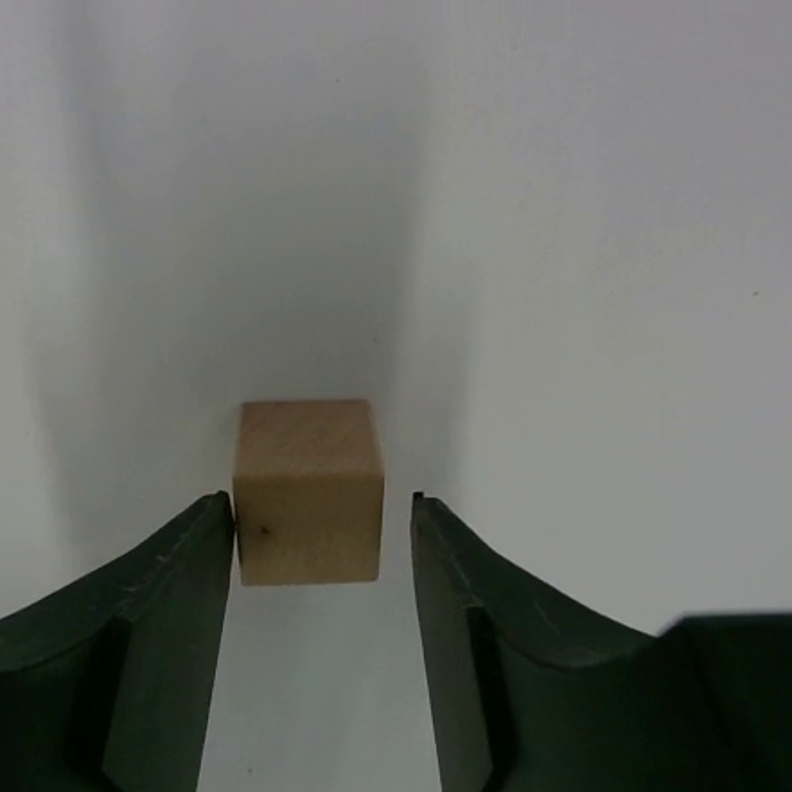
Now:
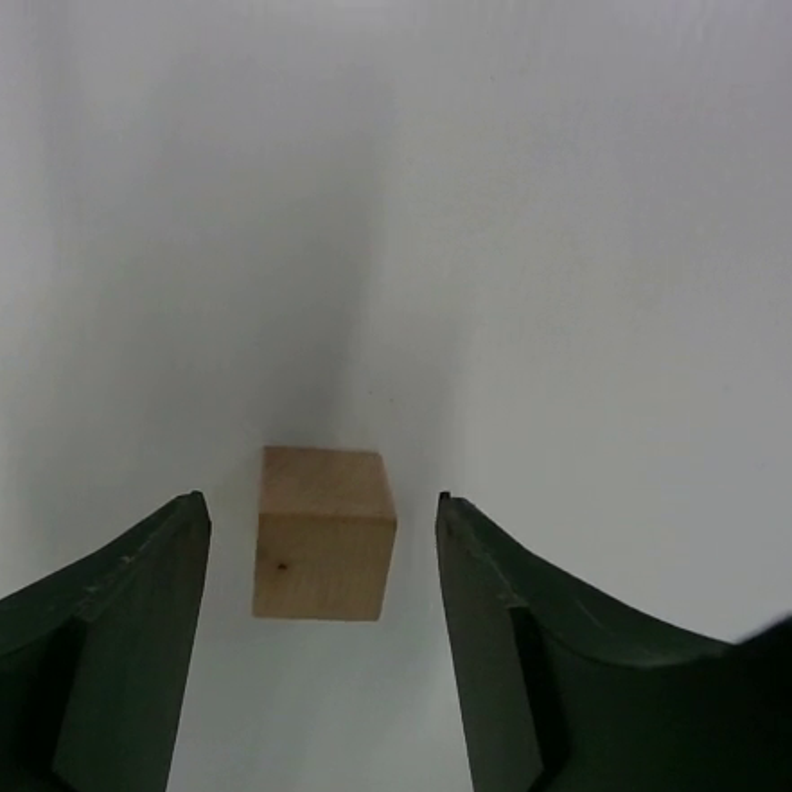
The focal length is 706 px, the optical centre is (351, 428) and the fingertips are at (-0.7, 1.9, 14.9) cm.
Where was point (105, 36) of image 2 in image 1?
out of view
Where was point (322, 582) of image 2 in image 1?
[310, 545]
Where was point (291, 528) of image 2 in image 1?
[271, 491]
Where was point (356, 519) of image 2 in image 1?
[340, 477]
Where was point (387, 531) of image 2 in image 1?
[375, 487]
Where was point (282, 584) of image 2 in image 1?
[267, 550]
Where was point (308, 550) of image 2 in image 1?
[290, 512]
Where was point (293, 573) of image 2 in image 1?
[278, 538]
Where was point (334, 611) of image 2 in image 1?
[327, 574]
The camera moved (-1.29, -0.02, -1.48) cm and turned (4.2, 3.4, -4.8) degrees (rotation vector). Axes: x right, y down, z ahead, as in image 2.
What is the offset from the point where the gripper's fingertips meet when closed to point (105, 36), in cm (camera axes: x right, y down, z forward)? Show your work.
Match in image 1: out of view, so can't triangulate
Depth ≈ 13.1 cm
Right of the camera = (x - centre x) * depth / focal length = (105 - 351) * 13.1 / 706 = -4.6 cm
Down from the camera = (y - centre y) * depth / focal length = (36 - 428) * 13.1 / 706 = -7.3 cm
From the fingertips = (right, down, depth) - fingertips = (-4.6, -7.3, 13.1) - (-0.7, 1.9, 14.9) = (-3.9, -9.2, -1.8) cm
Between the fingers? no
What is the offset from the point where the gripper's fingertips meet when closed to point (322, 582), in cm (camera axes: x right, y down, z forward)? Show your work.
Match in image 1: (310, 545)
Lens distortion: small
Corrected for the turn = (310, 545) rotated by (-4.2, -3.4, 4.8) degrees = (255, 594)
Disparity in x = 255 - 322 = -67 px
Pixels from centre = 255 - 351 = -96 px
Depth = (focal length * move right - pixels from centre * move ahead) / disparity = (706 * (-1.29) - (-96) * (-1.48)) / (-67) = (-910.74 - 142.08) / (-67) = -1052.82 / (-67) = 15.7 cm
Right of the camera = (x - centre x) * depth / focal length = (322 - 351) * 15.7 / 706 = -0.6 cm
Down from the camera = (y - centre y) * depth / focal length = (582 - 428) * 15.7 / 706 = 3.4 cm
From the fingertips = (right, down, depth) - fingertips = (-0.6, 3.4, 15.7) - (-0.7, 1.9, 14.9) = (0.1, 1.5, 0.8) cm
Between the fingers? maybe
